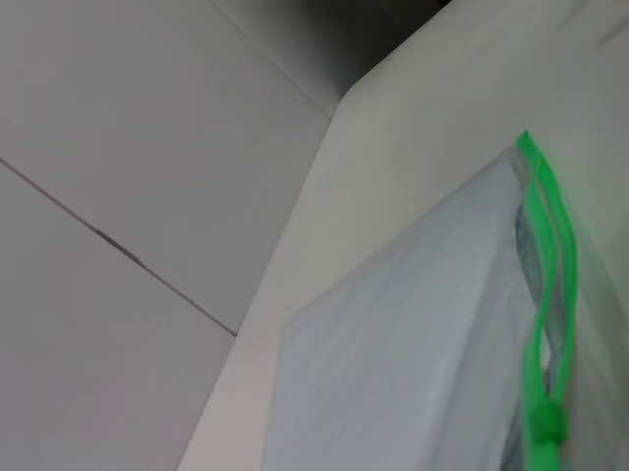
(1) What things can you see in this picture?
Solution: I can see a pale grey bag with a bright green drawstring, resting on a cream surface beside a panelled, light grey area.
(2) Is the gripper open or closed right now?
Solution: I can't tell, because no gripper fingers are clearly visible in this photo.
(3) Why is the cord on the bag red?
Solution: It isn't red; it's bright green.
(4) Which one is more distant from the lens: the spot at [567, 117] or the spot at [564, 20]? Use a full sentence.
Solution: Comparing the spot at [564, 20] and the spot at [567, 117], the more distant object is the spot at [564, 20].
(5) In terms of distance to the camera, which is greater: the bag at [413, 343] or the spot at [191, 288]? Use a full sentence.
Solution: Ranking the bag at [413, 343] and the spot at [191, 288] by depth, the farther comes out as the spot at [191, 288].
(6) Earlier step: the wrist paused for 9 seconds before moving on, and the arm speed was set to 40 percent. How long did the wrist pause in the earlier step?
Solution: The wrist paused for 9 seconds.
